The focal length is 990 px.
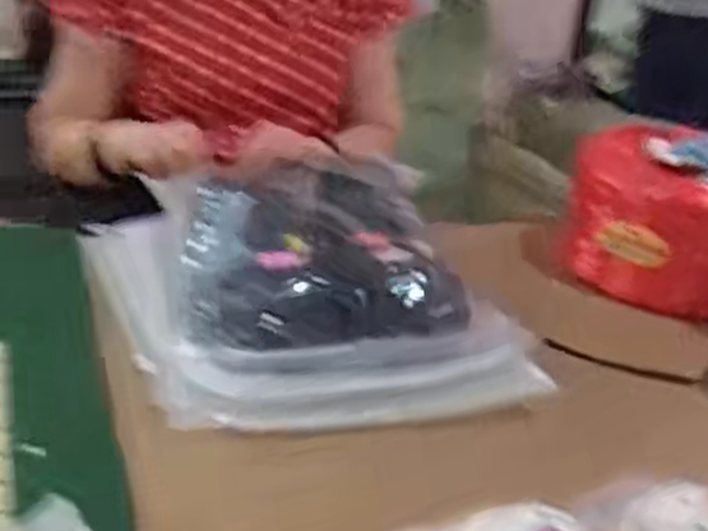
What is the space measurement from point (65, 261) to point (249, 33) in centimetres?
36.3

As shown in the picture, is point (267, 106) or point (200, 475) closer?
point (200, 475)

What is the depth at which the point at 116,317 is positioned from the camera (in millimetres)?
865

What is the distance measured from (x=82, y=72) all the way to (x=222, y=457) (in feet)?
2.200

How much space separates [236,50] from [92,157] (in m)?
0.204

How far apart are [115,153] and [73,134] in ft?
0.328

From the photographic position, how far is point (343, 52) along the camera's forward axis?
1169mm

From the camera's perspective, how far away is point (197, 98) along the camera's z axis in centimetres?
110.8

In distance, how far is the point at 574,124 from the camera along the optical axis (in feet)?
4.670

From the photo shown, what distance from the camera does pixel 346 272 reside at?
0.833m

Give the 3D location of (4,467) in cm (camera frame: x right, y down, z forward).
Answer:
(-24.0, 13.9, 67.0)

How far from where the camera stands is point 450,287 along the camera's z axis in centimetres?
83.6

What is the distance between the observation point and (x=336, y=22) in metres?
1.167

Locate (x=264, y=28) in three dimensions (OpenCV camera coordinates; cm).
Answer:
(-10.3, -27.4, 114.1)

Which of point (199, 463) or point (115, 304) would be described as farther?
point (115, 304)

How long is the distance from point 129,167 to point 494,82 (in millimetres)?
1491

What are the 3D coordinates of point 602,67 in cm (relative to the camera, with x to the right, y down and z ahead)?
(59.3, -47.3, 237.8)

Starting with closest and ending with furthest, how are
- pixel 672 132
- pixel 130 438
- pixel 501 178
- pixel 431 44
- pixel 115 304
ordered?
1. pixel 130 438
2. pixel 115 304
3. pixel 672 132
4. pixel 501 178
5. pixel 431 44

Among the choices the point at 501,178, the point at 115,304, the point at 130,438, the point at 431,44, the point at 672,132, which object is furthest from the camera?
the point at 431,44

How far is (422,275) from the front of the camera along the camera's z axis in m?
0.832

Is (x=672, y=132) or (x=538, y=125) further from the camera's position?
(x=538, y=125)

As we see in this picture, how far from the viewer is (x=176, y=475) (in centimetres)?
73.0

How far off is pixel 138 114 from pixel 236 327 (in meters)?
0.434
